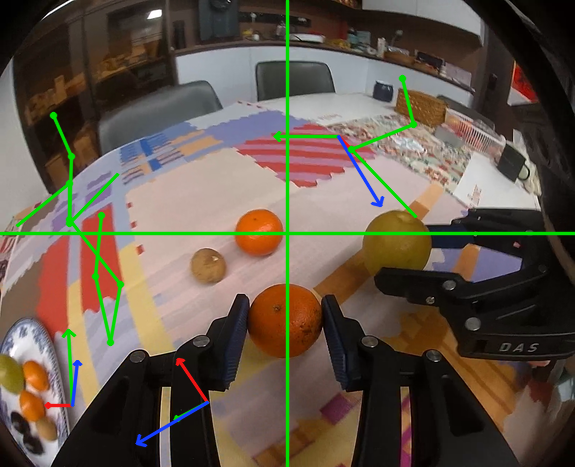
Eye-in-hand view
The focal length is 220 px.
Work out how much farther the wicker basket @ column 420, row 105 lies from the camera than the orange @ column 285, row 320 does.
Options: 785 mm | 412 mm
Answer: 412 mm
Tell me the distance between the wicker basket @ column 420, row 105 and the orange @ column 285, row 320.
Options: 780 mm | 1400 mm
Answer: 780 mm
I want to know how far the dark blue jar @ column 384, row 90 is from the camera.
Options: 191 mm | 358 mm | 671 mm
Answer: 671 mm
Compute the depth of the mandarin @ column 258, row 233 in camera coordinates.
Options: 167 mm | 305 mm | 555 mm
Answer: 167 mm
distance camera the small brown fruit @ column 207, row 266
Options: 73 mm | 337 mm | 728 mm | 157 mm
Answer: 157 mm
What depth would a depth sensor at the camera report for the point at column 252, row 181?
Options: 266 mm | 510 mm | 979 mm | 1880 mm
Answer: 266 mm
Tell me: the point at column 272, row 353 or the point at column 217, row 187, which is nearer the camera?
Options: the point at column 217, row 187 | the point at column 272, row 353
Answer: the point at column 272, row 353
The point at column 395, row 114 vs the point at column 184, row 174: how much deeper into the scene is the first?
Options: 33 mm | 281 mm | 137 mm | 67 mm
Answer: 281 mm
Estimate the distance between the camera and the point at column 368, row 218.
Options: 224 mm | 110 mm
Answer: 224 mm
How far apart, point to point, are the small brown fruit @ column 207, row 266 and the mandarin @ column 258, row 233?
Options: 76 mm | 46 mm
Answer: 46 mm
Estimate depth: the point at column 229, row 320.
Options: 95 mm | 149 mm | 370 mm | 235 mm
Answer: 95 mm
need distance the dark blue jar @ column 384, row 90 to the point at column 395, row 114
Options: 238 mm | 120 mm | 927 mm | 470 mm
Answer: 238 mm
